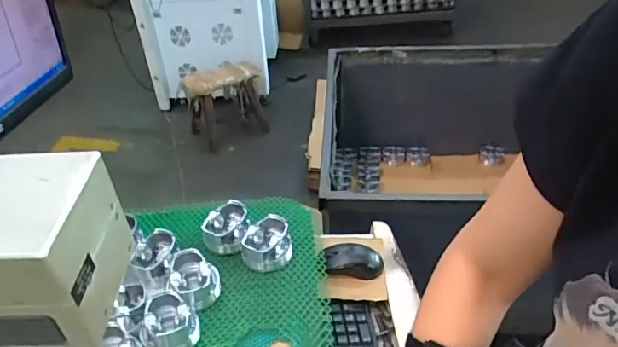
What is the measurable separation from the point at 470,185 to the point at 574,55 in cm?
144.4

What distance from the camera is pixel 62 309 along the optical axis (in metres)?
0.278

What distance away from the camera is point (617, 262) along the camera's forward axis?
25.4 cm

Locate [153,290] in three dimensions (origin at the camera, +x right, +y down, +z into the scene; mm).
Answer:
(-241, 180, 722)

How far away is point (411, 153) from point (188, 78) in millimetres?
1037

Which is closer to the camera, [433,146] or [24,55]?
[24,55]

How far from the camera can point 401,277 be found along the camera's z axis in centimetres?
80.9

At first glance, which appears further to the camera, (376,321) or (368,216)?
(368,216)

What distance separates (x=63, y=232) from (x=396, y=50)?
4.643 feet

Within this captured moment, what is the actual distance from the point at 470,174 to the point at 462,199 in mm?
742

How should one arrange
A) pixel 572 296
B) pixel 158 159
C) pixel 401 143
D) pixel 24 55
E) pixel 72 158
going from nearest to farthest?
pixel 572 296 < pixel 72 158 < pixel 24 55 < pixel 401 143 < pixel 158 159

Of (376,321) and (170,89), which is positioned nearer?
(376,321)

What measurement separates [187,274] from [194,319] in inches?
3.16

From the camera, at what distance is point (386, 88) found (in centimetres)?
159.9

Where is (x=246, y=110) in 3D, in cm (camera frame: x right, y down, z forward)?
(-31.3, -31.4, 236.8)

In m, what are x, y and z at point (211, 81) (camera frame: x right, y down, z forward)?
(-0.429, -0.404, 2.079)

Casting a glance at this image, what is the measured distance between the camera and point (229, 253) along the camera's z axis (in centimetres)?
77.8

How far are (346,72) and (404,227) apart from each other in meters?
0.749

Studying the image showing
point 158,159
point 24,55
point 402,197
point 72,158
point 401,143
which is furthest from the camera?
point 158,159

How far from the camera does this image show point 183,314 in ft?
2.092

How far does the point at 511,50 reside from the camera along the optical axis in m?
1.535

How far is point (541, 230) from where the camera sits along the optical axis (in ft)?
1.124

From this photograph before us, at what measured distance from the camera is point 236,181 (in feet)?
7.697
